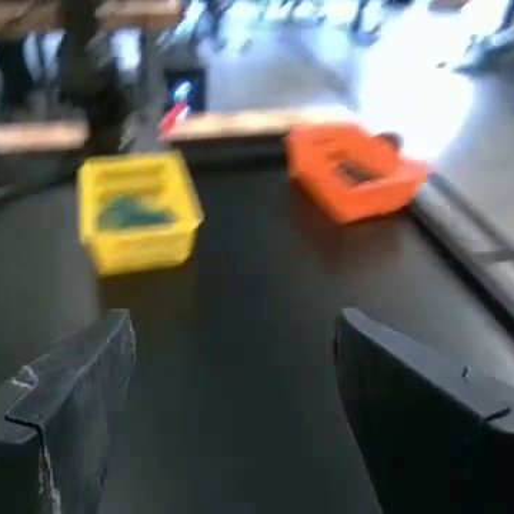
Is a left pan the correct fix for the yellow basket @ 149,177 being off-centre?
yes
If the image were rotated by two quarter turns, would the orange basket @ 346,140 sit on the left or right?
left
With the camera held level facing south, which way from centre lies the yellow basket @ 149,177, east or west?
east
